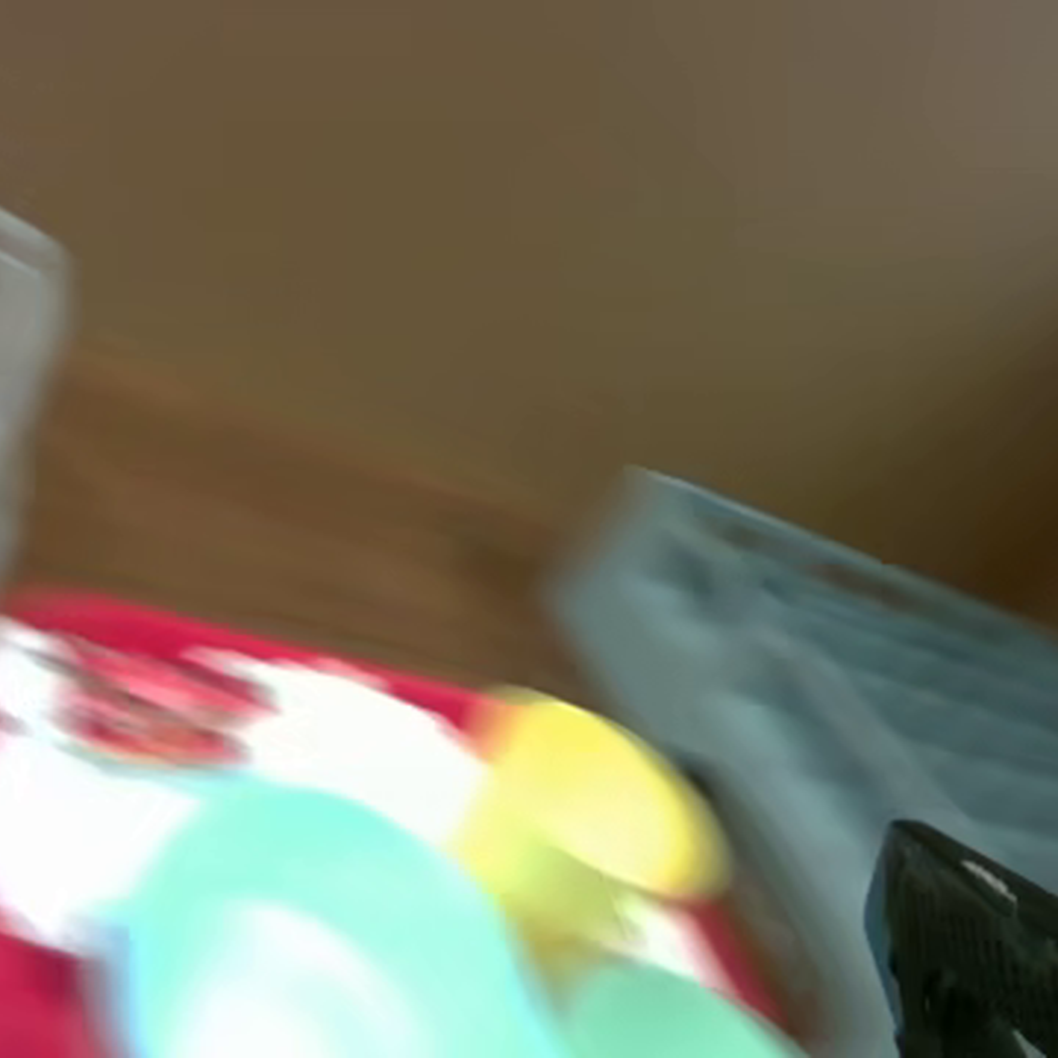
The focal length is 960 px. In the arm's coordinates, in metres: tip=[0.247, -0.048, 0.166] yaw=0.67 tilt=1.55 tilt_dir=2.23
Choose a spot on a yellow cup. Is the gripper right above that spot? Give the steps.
Yellow cup: pixel (592, 806)
Spot straight below the gripper: below the picture
Error right in the picture ≈ 0.140 m
Error up in the picture ≈ 0.189 m
Picture right, in the arm's axes = (cos(yaw), sin(yaw)) = (cos(0.67), sin(0.67)) = (0.784, 0.621)
Picture up, in the arm's axes = (-sin(yaw), cos(yaw)) = (-0.621, 0.784)
Move = error right × picture right + error up × picture up = 0.140 × (0.784, 0.621) + 0.189 × (-0.621, 0.784) = (-0.008, 0.235) m
New position = tip + move = (0.247, -0.048) + (-0.008, 0.235) = (0.239, 0.187) m
Length of the move = √((-0.008)² + 0.235²) = 0.235 m
Lined up (within 0.02 m)? 0.235 ≥ 0.02, so no
